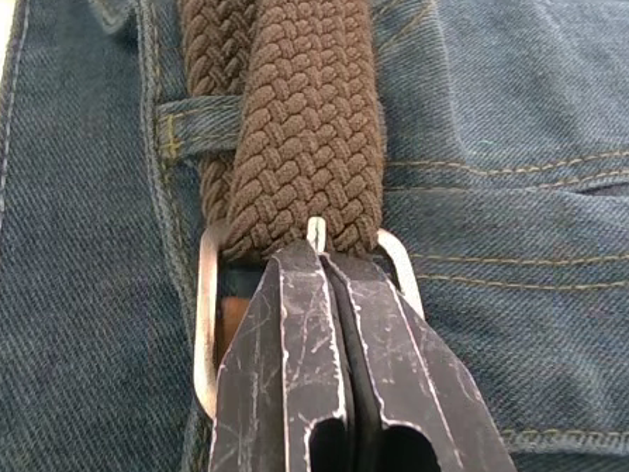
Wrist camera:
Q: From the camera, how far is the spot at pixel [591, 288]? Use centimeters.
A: It's 12.7 centimeters away.
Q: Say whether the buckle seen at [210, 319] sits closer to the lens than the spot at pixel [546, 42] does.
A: Yes.
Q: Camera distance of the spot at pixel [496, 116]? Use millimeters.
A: Estimated at 157 millimeters.
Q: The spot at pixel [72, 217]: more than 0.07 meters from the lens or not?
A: Yes.
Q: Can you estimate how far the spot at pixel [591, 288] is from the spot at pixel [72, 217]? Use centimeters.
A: ~11.5 centimeters
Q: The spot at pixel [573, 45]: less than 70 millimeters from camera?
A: No.
